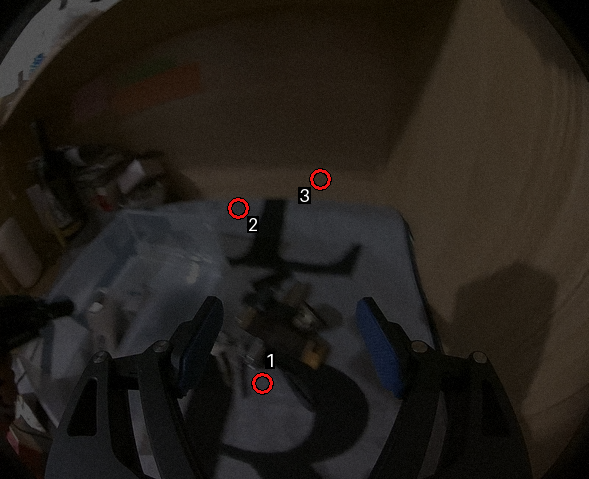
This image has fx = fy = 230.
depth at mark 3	15.8 in
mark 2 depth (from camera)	14.5 in
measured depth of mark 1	6.7 in
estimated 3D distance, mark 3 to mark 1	13.5 in
